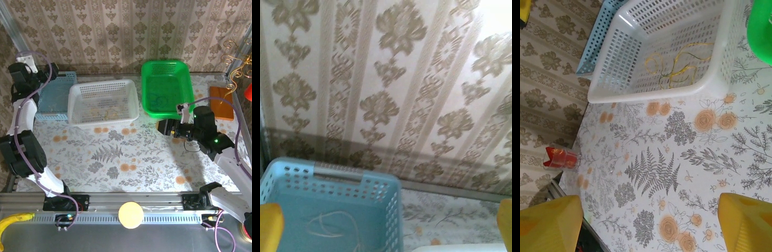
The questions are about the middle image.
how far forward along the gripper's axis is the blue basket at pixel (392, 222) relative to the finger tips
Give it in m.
Around 0.178 m forward.
